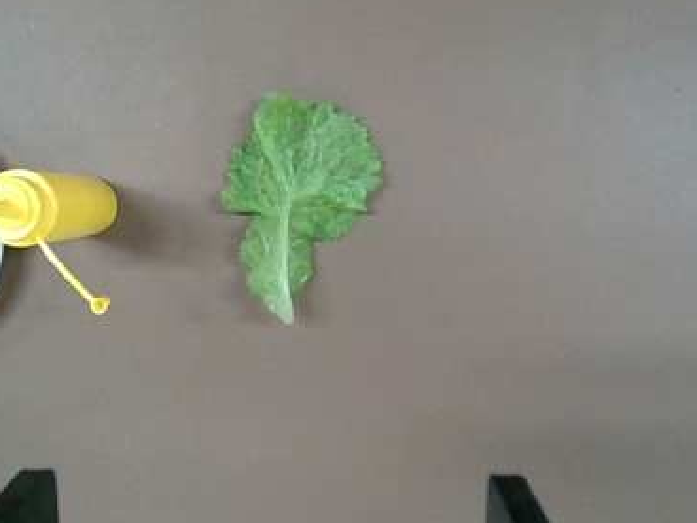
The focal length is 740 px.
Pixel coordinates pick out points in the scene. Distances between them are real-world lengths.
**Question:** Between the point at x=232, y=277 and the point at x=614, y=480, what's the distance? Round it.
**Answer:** 0.35 m

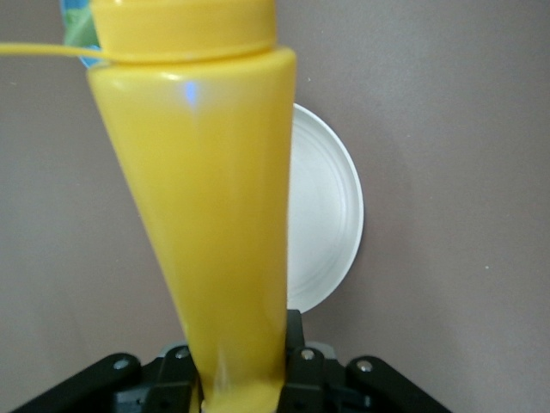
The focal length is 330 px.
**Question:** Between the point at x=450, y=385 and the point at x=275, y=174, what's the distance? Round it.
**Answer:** 0.30 m

